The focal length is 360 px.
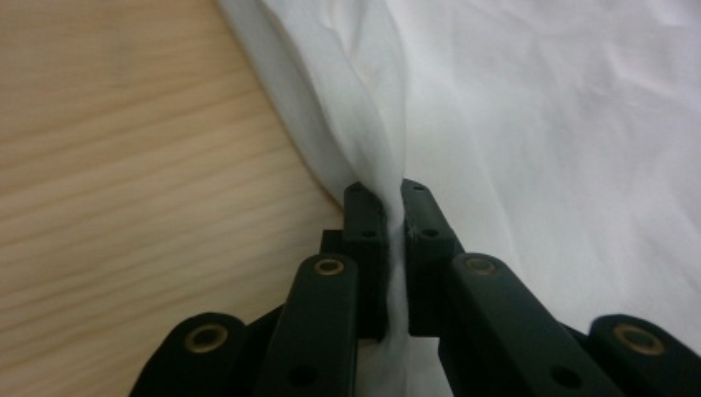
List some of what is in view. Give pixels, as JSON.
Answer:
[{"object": "white cloth", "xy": [536, 124]}]

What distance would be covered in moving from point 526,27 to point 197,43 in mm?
154

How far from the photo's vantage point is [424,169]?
0.147m

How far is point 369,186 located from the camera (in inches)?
4.27

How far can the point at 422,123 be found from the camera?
0.501ft

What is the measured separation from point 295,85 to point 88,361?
4.70 inches

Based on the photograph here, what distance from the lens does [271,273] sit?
0.431ft

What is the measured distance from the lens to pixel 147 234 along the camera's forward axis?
13.1 cm

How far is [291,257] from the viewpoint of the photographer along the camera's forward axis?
5.27 inches

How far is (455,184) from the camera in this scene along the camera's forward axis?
0.147 metres

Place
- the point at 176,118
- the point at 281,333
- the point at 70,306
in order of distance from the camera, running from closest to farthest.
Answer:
the point at 281,333, the point at 70,306, the point at 176,118

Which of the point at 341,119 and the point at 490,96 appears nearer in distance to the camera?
the point at 341,119

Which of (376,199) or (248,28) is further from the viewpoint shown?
(248,28)

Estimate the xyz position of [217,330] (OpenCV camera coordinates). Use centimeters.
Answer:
(-2.3, 2.2, 6.1)

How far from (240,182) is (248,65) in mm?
55

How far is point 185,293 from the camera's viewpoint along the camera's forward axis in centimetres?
12.6

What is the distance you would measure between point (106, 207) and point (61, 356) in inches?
2.01

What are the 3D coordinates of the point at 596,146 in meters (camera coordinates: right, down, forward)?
(0.113, -0.024, 0.165)
